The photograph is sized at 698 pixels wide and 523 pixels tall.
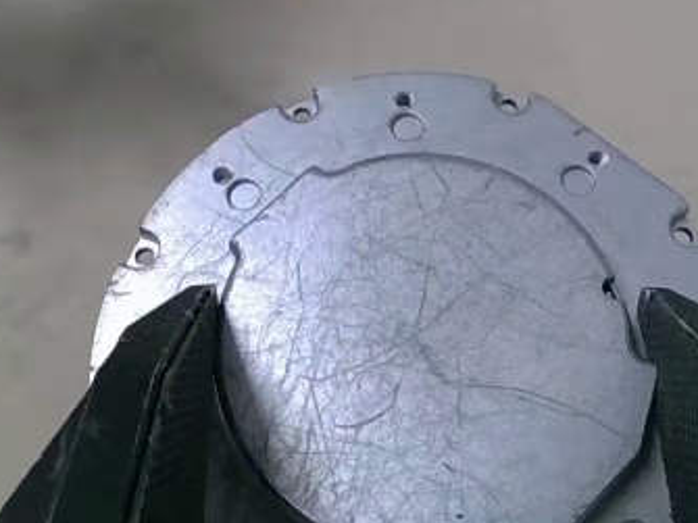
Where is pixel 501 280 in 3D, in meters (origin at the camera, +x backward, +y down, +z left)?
(-0.106, 0.002, -0.019)

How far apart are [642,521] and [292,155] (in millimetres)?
63

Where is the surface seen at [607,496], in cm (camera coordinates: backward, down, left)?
(-9.5, 2.6, -2.9)

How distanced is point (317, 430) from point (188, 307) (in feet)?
0.068

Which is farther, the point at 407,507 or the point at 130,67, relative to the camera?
the point at 130,67

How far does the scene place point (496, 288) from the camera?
105 millimetres

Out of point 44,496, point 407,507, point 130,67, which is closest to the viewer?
point 44,496

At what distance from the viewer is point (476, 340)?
103 millimetres

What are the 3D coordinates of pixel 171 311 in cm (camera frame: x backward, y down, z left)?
(-9.6, 0.6, 2.0)

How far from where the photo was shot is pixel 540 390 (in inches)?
3.93

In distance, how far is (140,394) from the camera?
80 millimetres

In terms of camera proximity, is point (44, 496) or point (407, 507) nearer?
point (44, 496)

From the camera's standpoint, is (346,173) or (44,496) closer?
(44,496)

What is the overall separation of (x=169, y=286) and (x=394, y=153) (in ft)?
0.116

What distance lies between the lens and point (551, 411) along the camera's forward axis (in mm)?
99

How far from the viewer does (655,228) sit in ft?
0.360

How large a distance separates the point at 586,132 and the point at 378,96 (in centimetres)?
3.0

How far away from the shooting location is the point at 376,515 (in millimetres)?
93

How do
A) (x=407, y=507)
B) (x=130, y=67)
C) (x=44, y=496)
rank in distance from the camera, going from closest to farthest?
1. (x=44, y=496)
2. (x=407, y=507)
3. (x=130, y=67)

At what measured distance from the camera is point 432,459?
9.6 cm

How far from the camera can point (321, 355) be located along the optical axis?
0.102 metres

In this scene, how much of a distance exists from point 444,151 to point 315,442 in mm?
43

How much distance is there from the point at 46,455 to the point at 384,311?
1.75 inches
